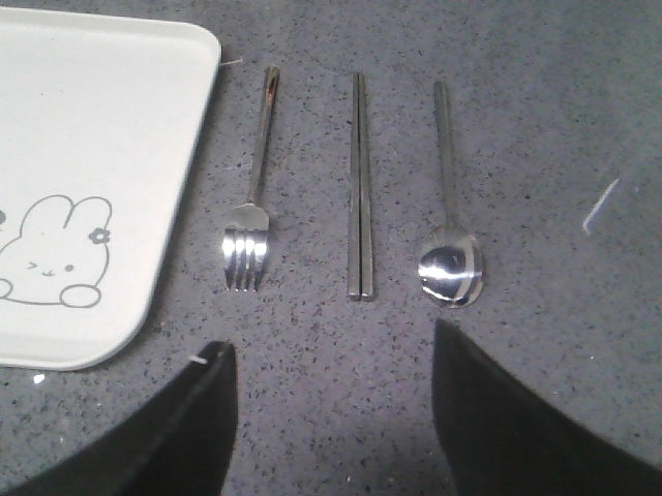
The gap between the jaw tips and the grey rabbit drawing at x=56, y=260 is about 0.22 meters.
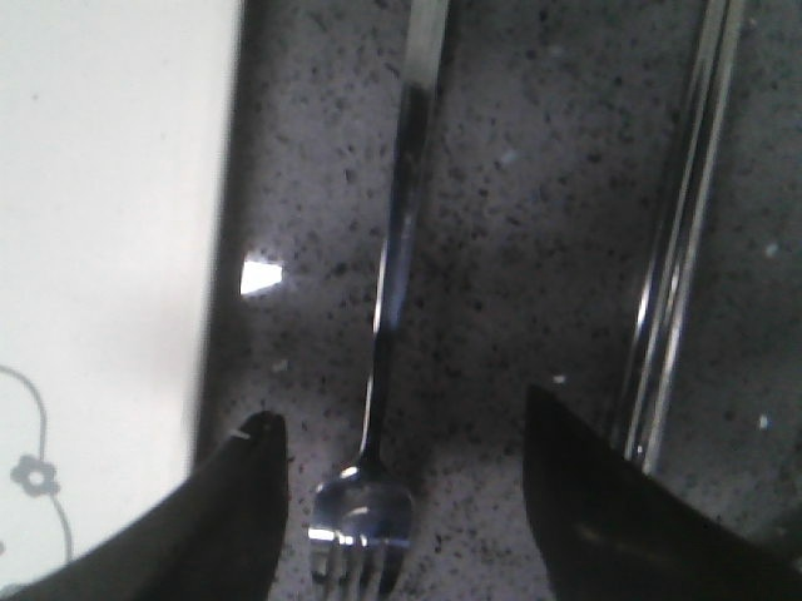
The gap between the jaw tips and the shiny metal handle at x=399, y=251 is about 0.05 meters.
